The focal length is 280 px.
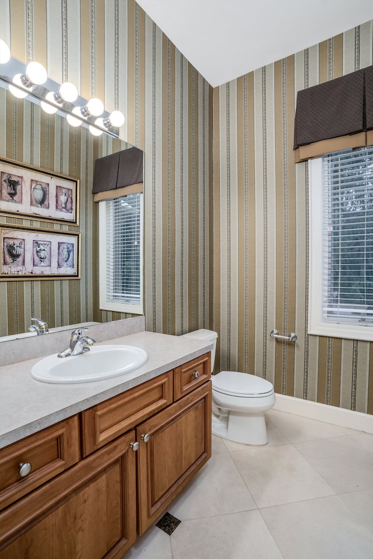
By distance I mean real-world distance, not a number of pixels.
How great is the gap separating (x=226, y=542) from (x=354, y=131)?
2.49 metres

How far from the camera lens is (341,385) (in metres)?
2.11

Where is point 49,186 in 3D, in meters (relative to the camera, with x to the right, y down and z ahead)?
(-0.64, -0.43, 1.29)

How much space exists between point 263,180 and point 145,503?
232cm

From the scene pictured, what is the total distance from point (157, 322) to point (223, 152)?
1731 mm

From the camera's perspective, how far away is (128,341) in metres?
1.58

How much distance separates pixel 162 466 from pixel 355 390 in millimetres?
1617

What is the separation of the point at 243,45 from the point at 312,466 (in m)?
3.04

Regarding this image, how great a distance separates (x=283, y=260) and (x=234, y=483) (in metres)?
1.61

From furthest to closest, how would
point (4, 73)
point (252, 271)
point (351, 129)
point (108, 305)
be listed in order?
point (252, 271) → point (351, 129) → point (108, 305) → point (4, 73)

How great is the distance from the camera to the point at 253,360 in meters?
2.46

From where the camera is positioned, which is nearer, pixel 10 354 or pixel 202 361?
pixel 10 354

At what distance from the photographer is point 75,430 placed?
84 cm

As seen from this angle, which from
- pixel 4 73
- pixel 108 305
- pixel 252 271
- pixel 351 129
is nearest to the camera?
pixel 4 73

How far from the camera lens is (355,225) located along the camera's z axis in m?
2.04

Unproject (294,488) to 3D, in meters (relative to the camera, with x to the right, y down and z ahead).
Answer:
(0.59, 1.14, 1.51)

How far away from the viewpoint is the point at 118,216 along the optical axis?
165 cm

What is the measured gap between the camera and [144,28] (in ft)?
6.19

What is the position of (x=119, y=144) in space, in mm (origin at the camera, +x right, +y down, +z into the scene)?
(-410, -820, 1681)

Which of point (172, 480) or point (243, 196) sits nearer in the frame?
point (172, 480)

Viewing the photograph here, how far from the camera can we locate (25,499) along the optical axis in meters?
0.71

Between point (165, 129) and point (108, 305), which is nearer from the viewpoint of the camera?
point (108, 305)

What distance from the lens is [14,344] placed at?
46.4 inches
